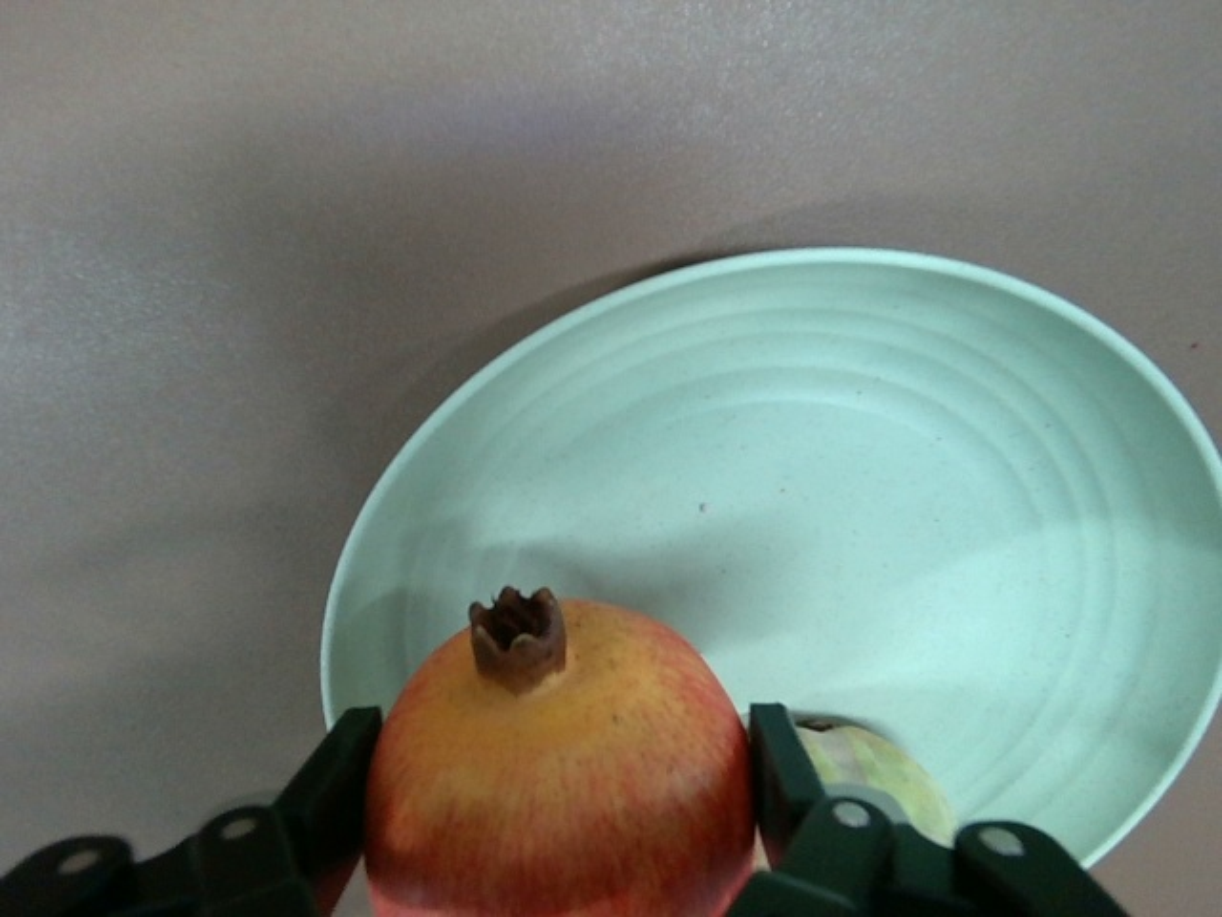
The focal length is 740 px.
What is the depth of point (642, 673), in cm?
12.9
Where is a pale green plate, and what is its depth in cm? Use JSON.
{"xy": [905, 488], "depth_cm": 18.7}
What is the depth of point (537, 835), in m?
0.107
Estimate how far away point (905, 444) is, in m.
0.182
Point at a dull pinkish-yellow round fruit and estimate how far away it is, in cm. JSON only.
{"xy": [562, 768], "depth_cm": 11.3}
